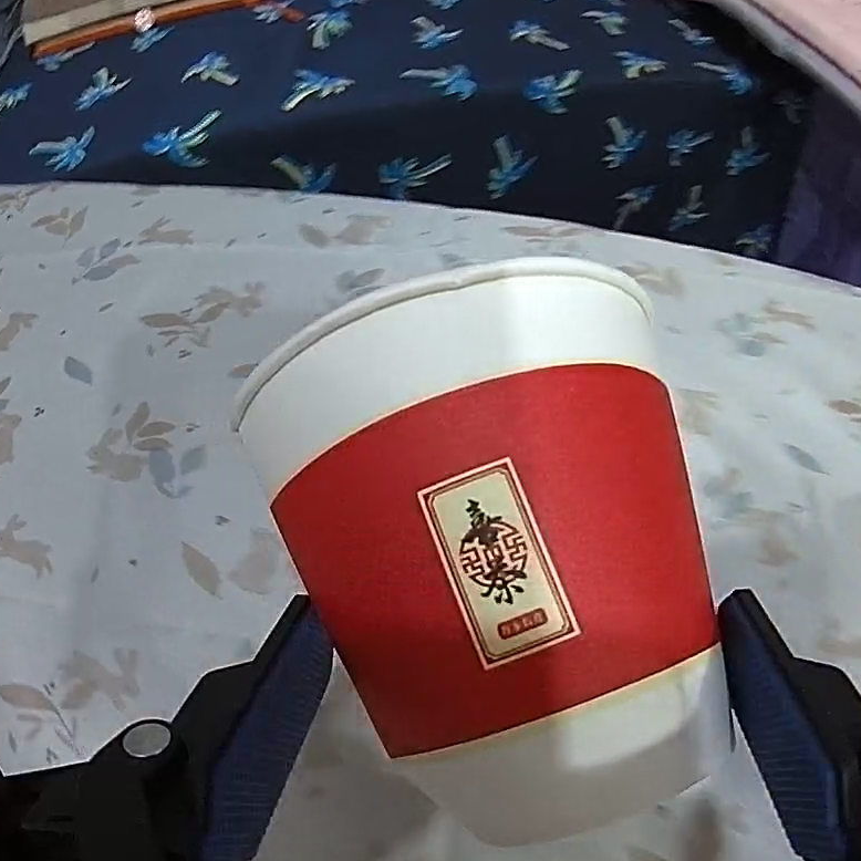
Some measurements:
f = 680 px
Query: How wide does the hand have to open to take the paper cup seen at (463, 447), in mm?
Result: 64
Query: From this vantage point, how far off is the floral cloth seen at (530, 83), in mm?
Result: 451
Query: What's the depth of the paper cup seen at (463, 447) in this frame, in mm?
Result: 96
